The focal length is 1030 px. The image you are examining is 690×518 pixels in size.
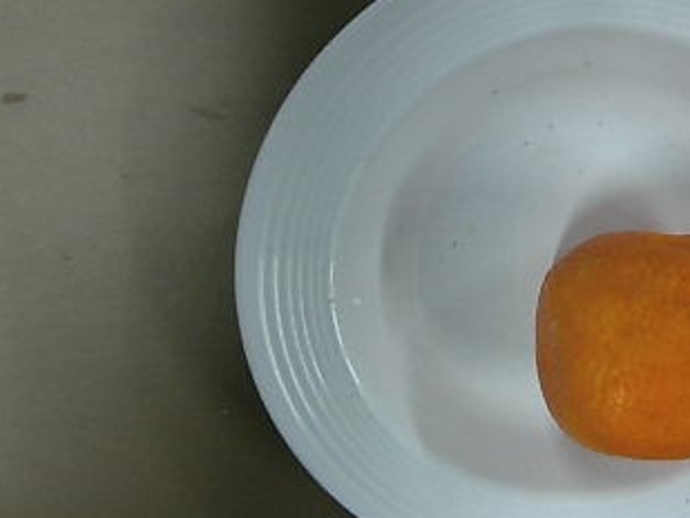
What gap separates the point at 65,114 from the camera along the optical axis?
37.3 cm

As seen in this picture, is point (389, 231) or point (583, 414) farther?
point (389, 231)

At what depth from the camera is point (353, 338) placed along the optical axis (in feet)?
1.20

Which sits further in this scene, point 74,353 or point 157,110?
point 74,353

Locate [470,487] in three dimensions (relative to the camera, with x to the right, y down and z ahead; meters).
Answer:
(0.047, 0.085, 0.385)

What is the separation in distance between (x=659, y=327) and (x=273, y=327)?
13.0 centimetres

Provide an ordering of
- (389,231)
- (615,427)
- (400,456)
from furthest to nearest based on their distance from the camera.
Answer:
(400,456) > (389,231) > (615,427)

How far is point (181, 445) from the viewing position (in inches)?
16.27

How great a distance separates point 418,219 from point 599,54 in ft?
0.27

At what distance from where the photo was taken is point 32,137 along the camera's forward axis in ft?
1.23

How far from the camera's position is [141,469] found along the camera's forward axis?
0.42m

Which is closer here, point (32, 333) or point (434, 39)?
point (434, 39)

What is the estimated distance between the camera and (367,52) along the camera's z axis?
331 millimetres

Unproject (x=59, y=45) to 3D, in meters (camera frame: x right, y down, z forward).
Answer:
(-0.098, -0.074, 0.365)

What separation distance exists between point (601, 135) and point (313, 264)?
0.11m

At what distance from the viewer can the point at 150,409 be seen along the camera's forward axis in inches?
16.08

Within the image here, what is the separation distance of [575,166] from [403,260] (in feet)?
0.23

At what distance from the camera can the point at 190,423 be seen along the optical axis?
410 mm

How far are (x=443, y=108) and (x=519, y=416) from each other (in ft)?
0.41

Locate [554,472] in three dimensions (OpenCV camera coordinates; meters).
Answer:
(0.079, 0.080, 0.388)

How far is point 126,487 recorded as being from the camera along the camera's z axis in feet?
1.38

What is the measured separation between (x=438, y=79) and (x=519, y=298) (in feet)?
0.31

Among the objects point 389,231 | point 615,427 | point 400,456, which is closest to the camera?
point 615,427
